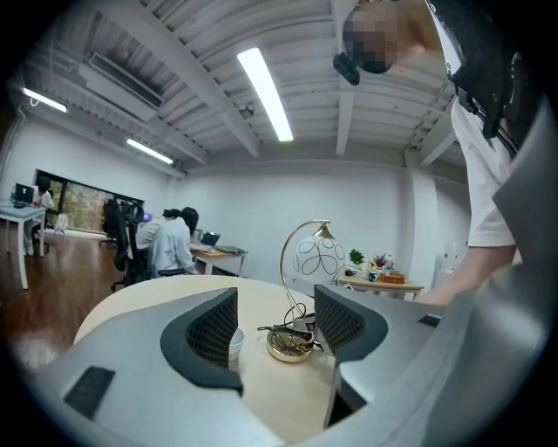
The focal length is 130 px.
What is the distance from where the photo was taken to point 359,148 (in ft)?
6.891

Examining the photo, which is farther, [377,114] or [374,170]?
[374,170]

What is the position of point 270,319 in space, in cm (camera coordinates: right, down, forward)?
(-2.1, 42.3, 49.0)

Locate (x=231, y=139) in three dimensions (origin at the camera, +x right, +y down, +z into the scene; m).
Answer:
(-0.995, -1.848, 2.612)

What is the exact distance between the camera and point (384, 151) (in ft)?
6.389

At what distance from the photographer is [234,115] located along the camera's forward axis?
5.741 ft

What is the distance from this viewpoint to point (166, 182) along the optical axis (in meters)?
3.673

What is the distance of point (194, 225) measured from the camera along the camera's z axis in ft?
4.148

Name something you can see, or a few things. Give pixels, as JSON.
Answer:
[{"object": "cup", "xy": [234, 342]}, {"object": "lamp", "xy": [319, 259]}]

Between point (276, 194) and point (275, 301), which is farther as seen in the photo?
point (276, 194)

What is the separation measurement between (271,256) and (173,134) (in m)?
3.422

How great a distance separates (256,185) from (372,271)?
2519mm

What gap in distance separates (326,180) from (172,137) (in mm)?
3432

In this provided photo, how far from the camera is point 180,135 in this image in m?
2.320

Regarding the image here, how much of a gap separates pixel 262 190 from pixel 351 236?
192.8 centimetres

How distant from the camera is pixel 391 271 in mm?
1367

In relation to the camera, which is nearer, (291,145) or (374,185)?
(374,185)

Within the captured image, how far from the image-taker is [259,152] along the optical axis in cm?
270.2
